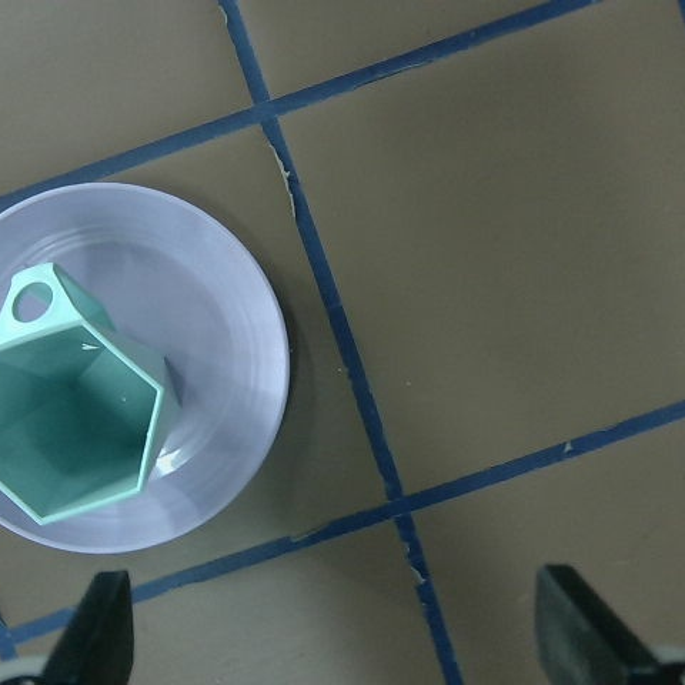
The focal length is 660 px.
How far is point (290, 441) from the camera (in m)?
0.379
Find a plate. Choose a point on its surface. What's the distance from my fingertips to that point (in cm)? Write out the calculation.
Where the fingertips would meet: at (329, 582), depth ≈ 16.0 cm
Plate: at (180, 286), depth ≈ 37.3 cm
Ahead = object depth - fingertip depth = 37.3 - 16.0 = 21.3 cm
Right of the fingertips ≈ -6.7 cm
Down from the fingertips ≈ -9.1 cm
Straight-line distance = √(ahead² + right² + down²) = √(21.3² + (-6.7)² + (-9.1)²) = 24.1 cm
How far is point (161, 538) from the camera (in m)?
0.356
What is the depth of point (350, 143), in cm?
37.5
